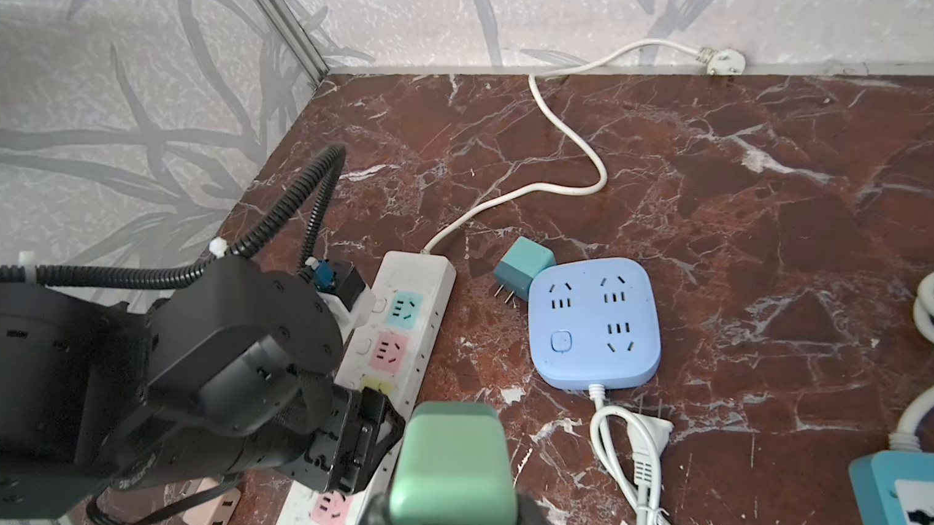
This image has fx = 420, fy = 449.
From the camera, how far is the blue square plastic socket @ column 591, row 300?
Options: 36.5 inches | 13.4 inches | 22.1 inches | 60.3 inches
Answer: 13.4 inches
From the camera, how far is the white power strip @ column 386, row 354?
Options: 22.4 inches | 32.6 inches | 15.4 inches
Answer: 15.4 inches
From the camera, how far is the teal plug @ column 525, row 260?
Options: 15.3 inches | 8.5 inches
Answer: 15.3 inches
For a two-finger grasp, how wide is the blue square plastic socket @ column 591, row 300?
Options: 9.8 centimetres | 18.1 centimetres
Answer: 9.8 centimetres
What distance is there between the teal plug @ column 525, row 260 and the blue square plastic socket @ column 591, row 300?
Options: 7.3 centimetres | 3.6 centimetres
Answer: 7.3 centimetres
